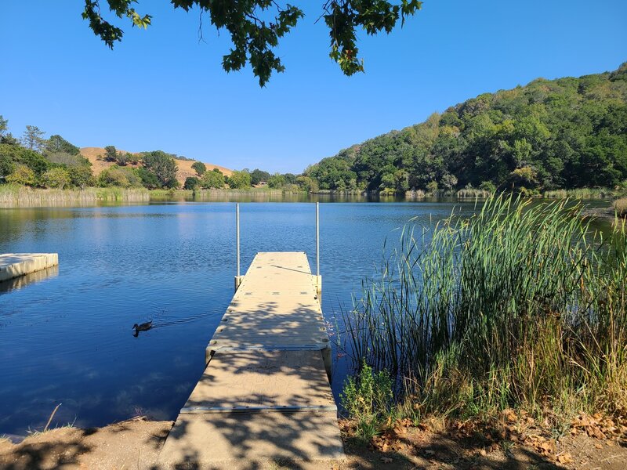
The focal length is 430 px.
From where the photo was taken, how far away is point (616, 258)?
3.53 meters

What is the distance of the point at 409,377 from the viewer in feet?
12.9

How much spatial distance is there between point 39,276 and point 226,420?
371 inches

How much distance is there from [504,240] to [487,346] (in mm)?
1167

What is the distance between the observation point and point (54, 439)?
291 centimetres

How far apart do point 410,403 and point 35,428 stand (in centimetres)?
325

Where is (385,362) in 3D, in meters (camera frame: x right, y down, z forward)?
(0.81, 1.43, 4.82)

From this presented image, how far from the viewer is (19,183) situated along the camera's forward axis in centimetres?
4481

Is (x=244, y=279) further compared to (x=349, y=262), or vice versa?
(x=349, y=262)

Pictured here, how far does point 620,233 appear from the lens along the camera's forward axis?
3.51 meters

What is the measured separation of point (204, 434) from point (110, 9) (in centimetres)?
388

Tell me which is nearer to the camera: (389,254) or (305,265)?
(305,265)

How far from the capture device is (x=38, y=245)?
14.7 metres

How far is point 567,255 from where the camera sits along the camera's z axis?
385 centimetres

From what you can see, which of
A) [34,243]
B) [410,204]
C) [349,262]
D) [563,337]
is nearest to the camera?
[563,337]

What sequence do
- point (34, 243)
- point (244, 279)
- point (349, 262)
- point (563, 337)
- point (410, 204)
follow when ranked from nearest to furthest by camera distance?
point (563, 337), point (244, 279), point (349, 262), point (34, 243), point (410, 204)

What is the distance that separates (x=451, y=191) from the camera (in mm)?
65312

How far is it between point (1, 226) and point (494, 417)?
22765 millimetres

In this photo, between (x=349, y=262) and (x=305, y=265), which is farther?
(x=349, y=262)

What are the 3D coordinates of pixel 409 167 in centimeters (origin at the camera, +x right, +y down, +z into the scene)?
(1765, -1246, 7906)

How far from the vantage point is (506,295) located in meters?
3.63

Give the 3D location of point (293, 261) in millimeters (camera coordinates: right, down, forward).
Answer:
(-475, 624, 10227)

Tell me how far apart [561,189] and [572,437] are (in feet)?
180
